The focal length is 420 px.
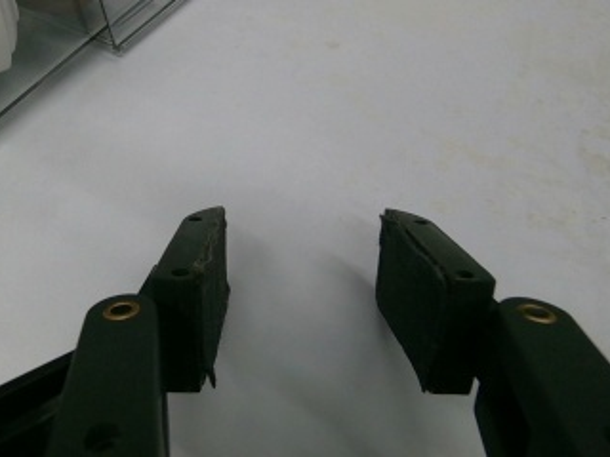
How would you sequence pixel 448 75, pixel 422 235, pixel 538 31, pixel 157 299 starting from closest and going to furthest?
pixel 157 299 → pixel 422 235 → pixel 448 75 → pixel 538 31

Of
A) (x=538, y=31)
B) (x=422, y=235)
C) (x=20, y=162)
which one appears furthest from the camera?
(x=538, y=31)

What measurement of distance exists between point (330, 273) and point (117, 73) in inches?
4.27

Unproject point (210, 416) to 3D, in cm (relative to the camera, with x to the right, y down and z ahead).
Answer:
(-2.2, 4.3, 9.4)

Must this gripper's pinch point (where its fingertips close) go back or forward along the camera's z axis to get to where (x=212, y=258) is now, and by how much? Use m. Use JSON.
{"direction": "back", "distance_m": 0.036}

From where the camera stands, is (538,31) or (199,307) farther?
(538,31)

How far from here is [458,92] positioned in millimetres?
159

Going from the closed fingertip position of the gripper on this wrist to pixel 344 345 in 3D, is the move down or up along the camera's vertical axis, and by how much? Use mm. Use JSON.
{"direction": "down", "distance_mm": 23}

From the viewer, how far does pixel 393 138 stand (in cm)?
14.4

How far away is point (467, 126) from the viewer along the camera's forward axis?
15.0cm

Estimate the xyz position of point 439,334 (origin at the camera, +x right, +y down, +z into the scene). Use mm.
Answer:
(22, 18, 72)

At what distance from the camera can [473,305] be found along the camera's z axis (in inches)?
2.73

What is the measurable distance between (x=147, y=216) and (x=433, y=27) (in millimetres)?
143

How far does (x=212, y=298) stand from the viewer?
76mm

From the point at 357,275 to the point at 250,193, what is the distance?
0.132 ft

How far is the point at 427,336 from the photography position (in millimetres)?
75

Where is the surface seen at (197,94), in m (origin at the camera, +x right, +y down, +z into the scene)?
(-0.039, -0.048, 0.146)

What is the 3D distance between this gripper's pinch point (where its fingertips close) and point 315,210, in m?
0.018

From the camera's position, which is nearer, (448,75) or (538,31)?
(448,75)

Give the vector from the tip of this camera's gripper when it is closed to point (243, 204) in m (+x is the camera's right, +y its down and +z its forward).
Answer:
(-0.018, -0.014, 0.011)

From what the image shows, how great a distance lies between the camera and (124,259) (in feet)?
0.363

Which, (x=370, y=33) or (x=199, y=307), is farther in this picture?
(x=370, y=33)

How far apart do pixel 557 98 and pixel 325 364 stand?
0.135m

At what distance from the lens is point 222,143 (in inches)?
5.33

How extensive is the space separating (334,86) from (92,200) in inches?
3.68

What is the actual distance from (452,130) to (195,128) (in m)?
0.089

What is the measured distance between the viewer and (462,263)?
7.4 cm
